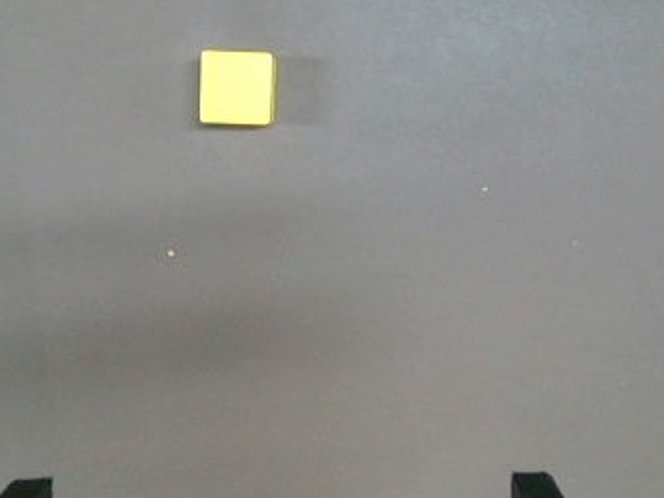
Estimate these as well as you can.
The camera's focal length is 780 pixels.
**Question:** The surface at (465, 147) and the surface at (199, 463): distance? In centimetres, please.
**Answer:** 32.7 cm.

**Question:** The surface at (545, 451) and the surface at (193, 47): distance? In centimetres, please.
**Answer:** 41.9 cm.

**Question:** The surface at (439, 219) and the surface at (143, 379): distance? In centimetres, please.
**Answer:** 26.4 cm.

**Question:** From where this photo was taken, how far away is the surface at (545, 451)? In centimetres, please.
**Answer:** 62.7 cm.

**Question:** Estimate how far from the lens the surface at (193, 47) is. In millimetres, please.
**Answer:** 571 mm.

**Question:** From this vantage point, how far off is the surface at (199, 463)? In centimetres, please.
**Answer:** 63.1 cm.

